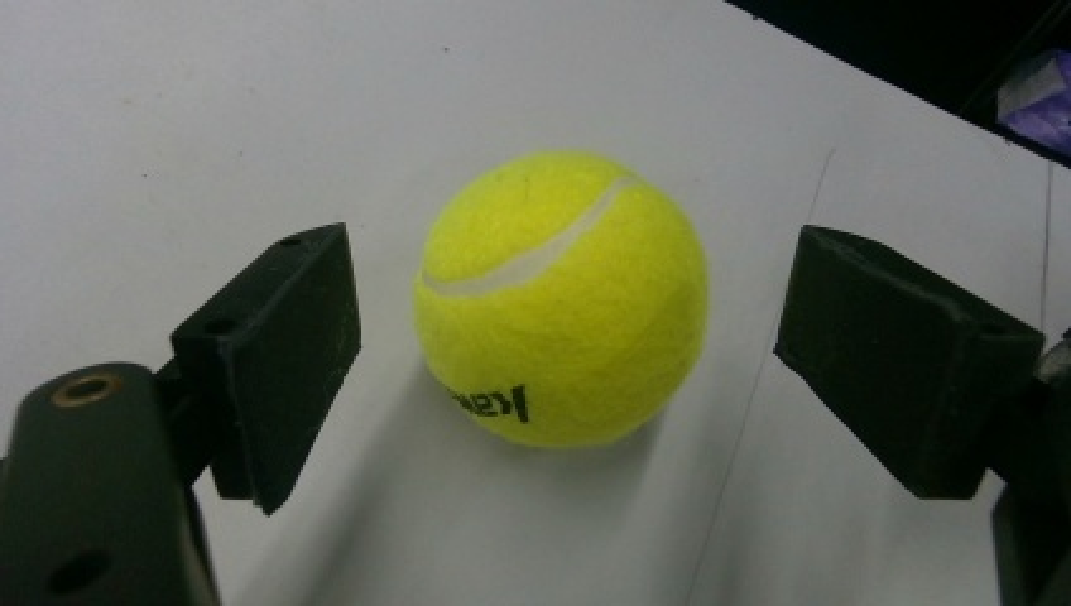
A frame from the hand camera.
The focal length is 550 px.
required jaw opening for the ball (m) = 0.060
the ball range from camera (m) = 0.097
